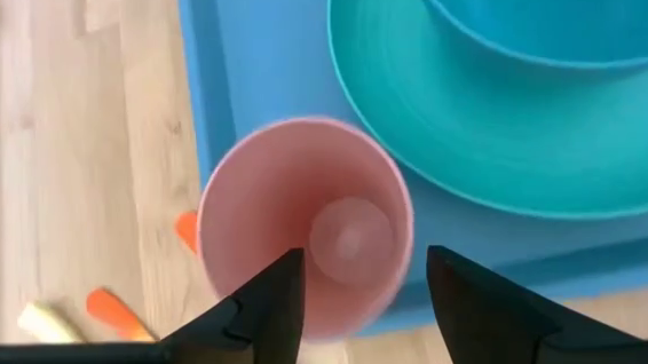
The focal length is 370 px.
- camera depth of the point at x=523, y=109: 21.7 cm
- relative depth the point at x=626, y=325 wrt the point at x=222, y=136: -7.2 cm
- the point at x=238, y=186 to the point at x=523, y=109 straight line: 17.2 cm
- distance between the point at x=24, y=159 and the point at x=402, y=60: 32.5 cm
